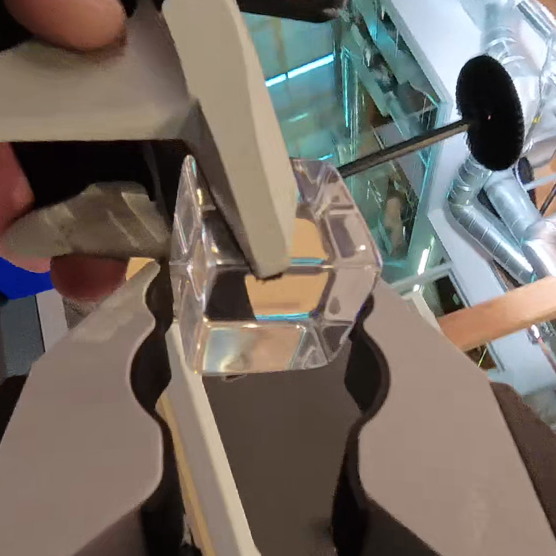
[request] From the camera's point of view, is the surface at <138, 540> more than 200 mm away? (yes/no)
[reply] no
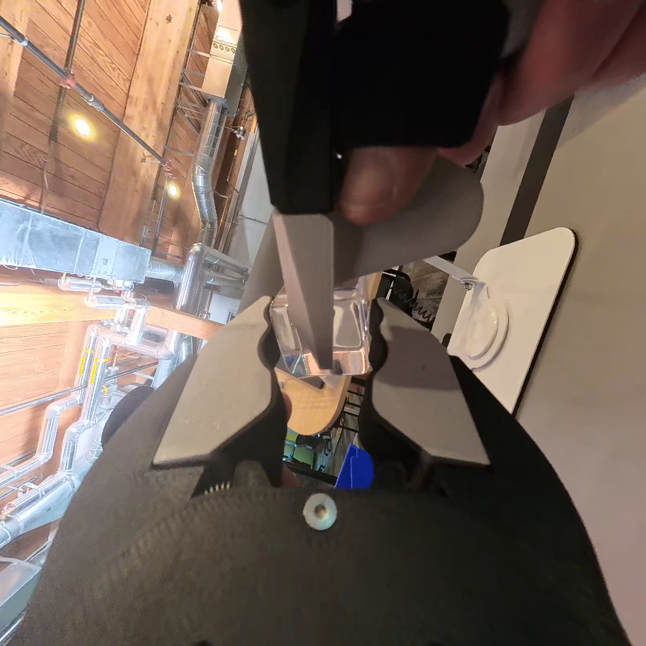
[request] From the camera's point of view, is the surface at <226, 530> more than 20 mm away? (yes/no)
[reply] yes
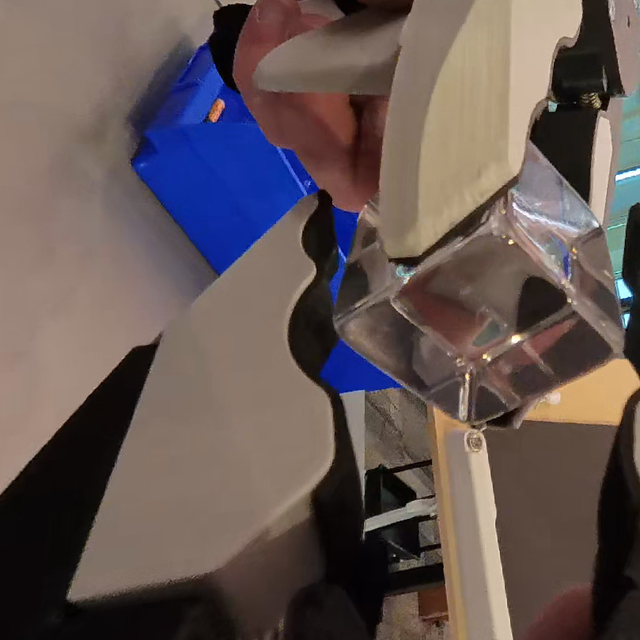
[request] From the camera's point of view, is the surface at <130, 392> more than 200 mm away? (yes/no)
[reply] no
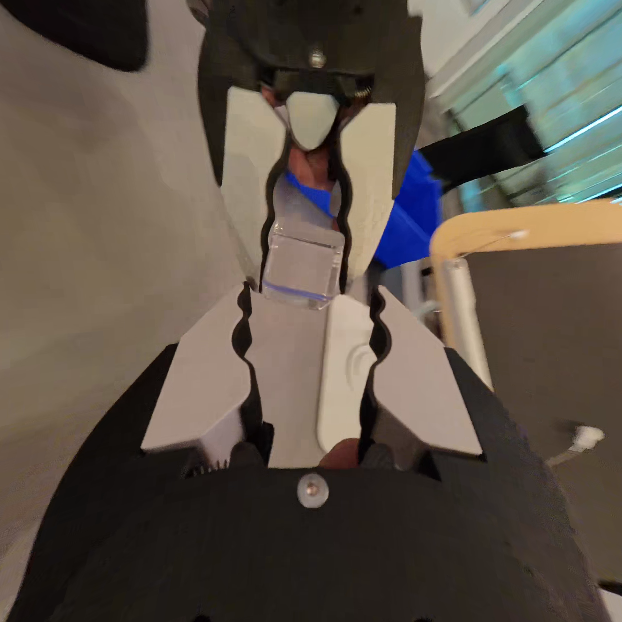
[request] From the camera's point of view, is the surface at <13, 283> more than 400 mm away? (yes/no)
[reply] no
